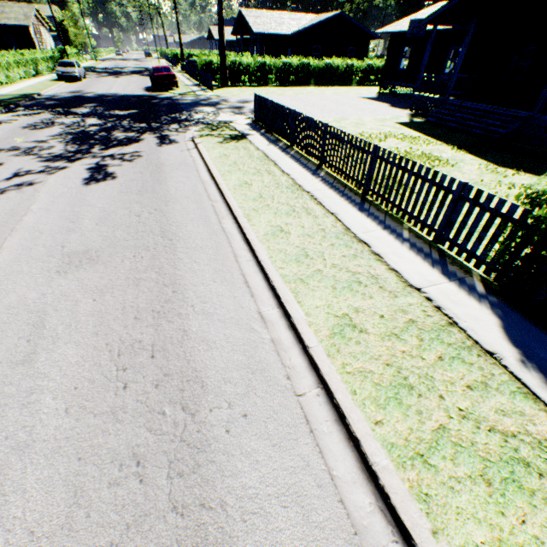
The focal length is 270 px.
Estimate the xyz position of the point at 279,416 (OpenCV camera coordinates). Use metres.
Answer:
(0.07, 1.51, 2.89)

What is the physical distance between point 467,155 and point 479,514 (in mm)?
12197

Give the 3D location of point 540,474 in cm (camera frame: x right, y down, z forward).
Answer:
(239, 180, 245)

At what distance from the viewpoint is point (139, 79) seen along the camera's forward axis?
3067cm

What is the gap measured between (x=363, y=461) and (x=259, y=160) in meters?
8.76

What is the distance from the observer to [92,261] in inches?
190

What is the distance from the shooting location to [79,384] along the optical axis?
309 centimetres

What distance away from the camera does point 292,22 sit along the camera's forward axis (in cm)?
3328

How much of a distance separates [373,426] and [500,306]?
296 cm

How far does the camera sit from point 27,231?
5.54 m

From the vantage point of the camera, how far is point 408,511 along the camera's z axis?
7.31 ft

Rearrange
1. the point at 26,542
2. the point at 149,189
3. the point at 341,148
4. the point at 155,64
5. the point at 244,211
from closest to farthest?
the point at 26,542, the point at 244,211, the point at 149,189, the point at 341,148, the point at 155,64

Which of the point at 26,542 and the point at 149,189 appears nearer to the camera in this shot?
the point at 26,542

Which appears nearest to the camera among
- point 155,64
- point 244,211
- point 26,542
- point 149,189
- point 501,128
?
point 26,542

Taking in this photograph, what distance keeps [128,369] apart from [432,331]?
12.9 feet

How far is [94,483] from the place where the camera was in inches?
94.3

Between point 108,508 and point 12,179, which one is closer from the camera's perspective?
point 108,508

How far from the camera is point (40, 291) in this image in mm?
4223

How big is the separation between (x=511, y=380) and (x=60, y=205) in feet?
29.2

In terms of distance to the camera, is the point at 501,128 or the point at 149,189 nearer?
the point at 149,189

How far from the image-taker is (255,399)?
3.02m

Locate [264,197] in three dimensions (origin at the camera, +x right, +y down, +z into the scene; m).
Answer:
(-0.23, -1.93, 6.92)

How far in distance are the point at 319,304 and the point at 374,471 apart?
206cm
